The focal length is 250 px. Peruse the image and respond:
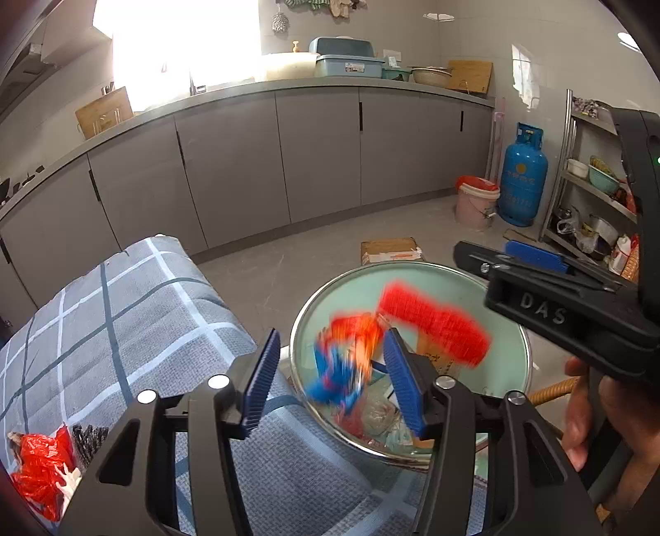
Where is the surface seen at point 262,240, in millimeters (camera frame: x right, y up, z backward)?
(-340, 152, -1237)

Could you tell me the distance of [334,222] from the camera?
4.513 ft

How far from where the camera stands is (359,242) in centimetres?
123.0

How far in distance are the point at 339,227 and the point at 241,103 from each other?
79.7 centimetres

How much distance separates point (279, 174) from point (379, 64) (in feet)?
3.043

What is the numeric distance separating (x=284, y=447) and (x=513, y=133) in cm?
205.0

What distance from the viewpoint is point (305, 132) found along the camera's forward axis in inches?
39.65

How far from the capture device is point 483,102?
127.5 cm

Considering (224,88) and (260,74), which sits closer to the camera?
(224,88)

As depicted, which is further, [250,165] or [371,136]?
[371,136]

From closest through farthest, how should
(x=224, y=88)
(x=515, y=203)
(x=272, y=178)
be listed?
(x=224, y=88) < (x=272, y=178) < (x=515, y=203)

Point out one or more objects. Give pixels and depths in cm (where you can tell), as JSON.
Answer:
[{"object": "metal shelf rack", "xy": [593, 186]}, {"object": "red plastic bag", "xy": [41, 466]}, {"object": "checked cloth", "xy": [123, 313], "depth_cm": 23.0}, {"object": "round pale-green bin", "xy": [412, 268], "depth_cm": 28.1}, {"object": "blurred orange-and-blue wrapper", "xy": [346, 363]}]

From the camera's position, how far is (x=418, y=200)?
154.8 centimetres

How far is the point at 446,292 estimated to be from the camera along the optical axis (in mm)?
275

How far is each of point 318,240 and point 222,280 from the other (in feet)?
1.630

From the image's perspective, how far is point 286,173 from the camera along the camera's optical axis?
108.7 centimetres

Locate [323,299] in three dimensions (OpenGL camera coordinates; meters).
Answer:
(-0.007, -0.029, -0.254)

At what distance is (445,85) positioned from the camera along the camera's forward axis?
1.170 meters
